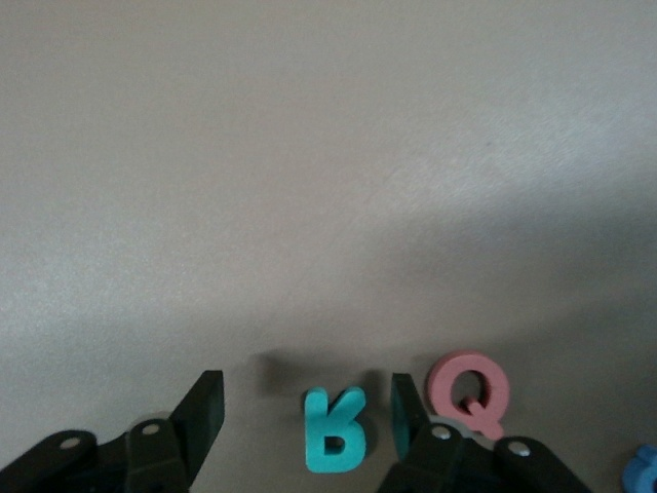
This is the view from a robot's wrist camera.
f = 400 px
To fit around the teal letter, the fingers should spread twenty-four millimetres.
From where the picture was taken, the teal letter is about one hundred seventy millimetres away.
